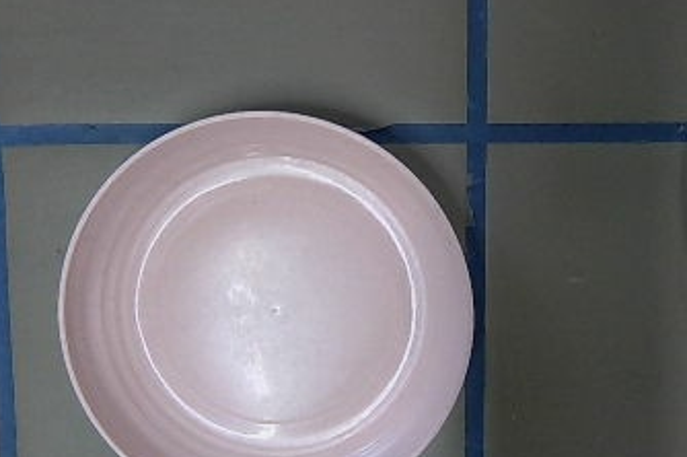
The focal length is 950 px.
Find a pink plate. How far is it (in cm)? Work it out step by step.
Position in the image: (266, 299)
Endpoints: (60, 314), (472, 314)
Apparent size = 472 - 60 = 412 px
Actual size: about 20.4 cm
Depth = focal length * actual size / apparent size = 950 * 20.4 / 412 = 47.0 cm
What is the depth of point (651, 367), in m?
0.49
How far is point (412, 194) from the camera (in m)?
0.47
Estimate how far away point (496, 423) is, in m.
0.50
